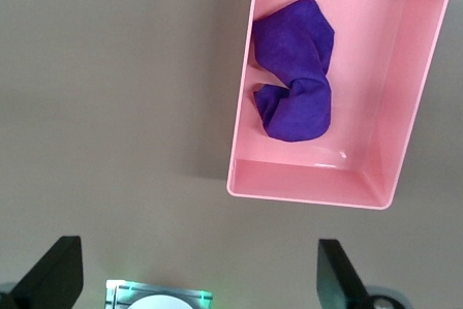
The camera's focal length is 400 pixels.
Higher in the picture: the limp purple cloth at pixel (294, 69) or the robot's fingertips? the limp purple cloth at pixel (294, 69)
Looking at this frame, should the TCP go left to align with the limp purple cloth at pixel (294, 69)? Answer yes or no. no
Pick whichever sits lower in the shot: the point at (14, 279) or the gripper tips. the point at (14, 279)
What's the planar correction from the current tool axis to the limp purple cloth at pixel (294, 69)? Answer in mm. right by 100 and up by 59
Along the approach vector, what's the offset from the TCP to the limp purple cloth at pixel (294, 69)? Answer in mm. 387
